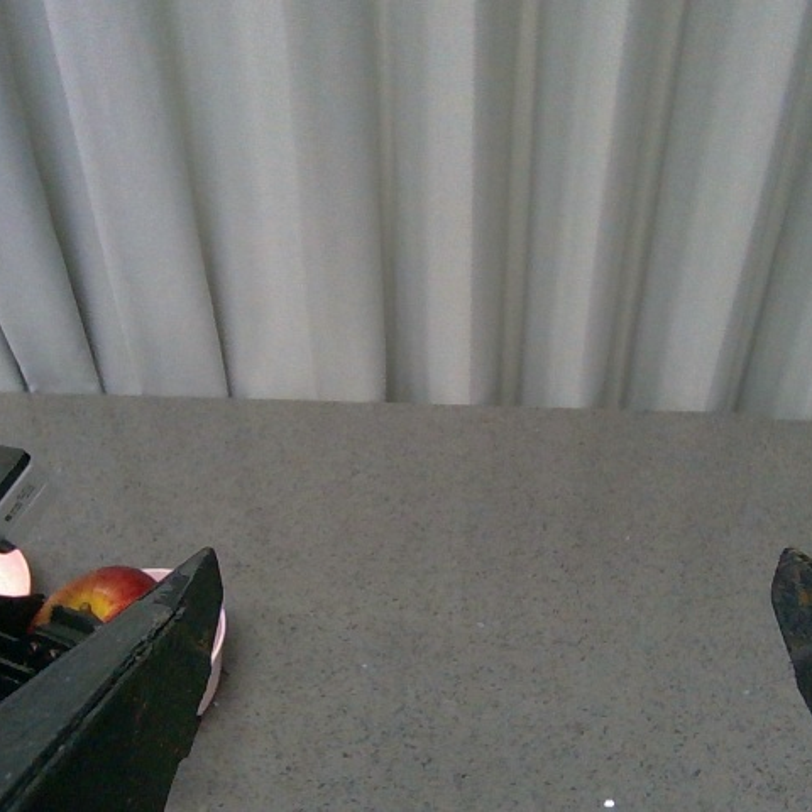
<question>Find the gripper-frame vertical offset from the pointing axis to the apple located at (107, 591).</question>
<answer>0.192m down</answer>
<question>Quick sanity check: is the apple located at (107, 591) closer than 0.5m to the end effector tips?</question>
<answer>yes</answer>
